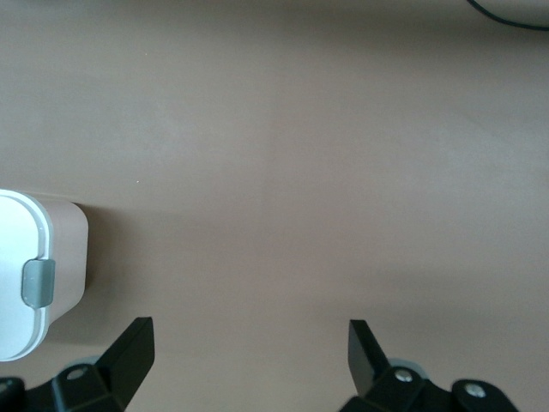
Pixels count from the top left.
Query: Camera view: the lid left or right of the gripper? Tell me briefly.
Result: Left, that's it.
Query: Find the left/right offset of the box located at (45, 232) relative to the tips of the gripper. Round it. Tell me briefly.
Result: For the box: 0.30 meters left.
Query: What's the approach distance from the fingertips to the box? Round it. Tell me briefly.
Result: Still 0.29 meters.
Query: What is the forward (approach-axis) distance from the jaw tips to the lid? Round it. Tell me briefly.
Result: Close to 0.27 meters.
